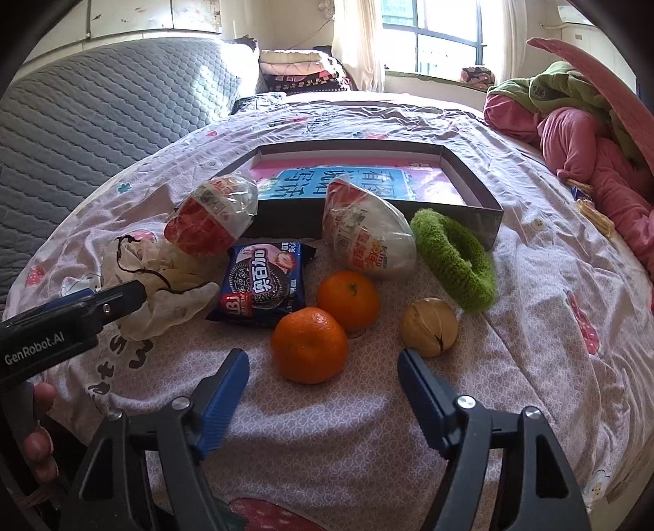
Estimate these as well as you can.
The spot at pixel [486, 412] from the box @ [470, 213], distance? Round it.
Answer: 0.15 meters
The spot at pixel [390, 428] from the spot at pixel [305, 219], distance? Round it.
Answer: 0.16 meters
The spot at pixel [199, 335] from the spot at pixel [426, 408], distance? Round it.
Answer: 0.14 meters
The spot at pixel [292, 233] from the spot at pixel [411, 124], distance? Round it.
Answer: 0.57 meters
